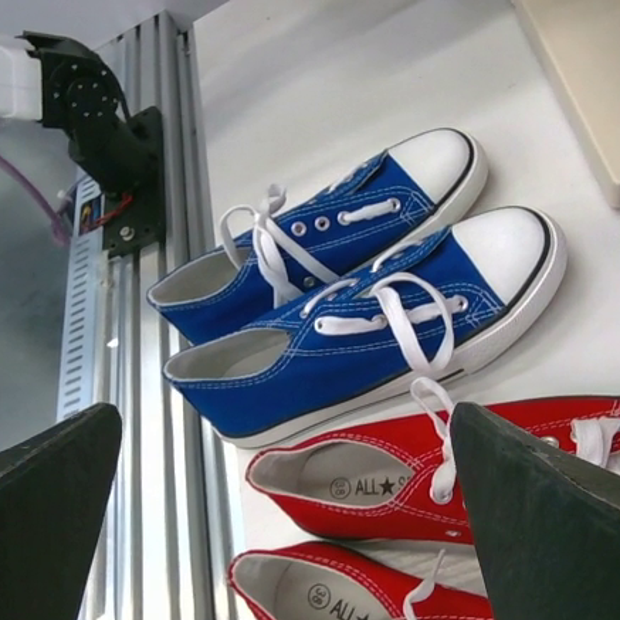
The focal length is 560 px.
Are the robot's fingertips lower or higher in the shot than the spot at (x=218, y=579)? Higher.
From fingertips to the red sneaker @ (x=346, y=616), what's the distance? 0.196 m.
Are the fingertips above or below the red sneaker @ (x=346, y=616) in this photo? Above.
